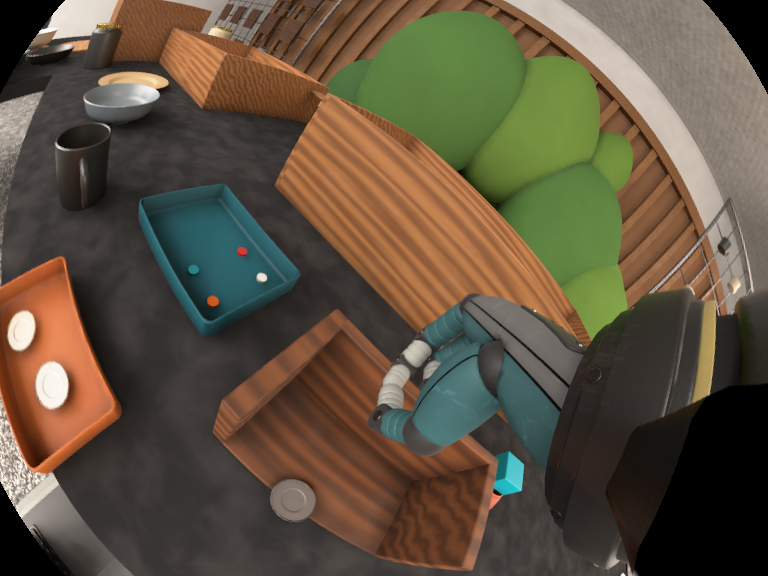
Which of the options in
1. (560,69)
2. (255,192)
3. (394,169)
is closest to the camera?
(394,169)

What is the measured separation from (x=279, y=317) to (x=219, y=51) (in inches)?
30.41

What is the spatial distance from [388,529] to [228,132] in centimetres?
83.3

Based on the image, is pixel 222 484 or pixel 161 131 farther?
pixel 161 131

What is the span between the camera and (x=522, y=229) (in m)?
1.051

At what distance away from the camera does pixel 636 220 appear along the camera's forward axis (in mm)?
1205

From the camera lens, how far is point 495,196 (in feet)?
3.987

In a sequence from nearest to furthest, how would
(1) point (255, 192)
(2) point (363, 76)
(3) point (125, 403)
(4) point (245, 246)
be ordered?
(3) point (125, 403) → (4) point (245, 246) → (1) point (255, 192) → (2) point (363, 76)

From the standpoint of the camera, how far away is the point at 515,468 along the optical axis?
256mm

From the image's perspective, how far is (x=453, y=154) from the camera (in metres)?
1.108

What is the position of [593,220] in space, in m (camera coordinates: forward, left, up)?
(0.930, -1.006, 0.324)

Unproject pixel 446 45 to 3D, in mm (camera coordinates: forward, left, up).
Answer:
(755, -273, 1059)

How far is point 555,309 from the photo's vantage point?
344mm

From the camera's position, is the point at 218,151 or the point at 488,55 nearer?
the point at 218,151

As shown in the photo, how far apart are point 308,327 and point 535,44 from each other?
7.447 feet

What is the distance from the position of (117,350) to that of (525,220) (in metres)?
1.325

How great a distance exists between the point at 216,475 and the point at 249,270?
0.818ft

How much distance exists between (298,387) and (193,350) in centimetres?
12.0

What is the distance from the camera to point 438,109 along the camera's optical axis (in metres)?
0.935

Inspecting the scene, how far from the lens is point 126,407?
0.128m

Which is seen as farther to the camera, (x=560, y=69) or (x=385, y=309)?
(x=560, y=69)

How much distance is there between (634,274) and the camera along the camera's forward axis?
1.366m

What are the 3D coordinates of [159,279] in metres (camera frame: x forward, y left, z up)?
(0.219, 0.258, 0.010)
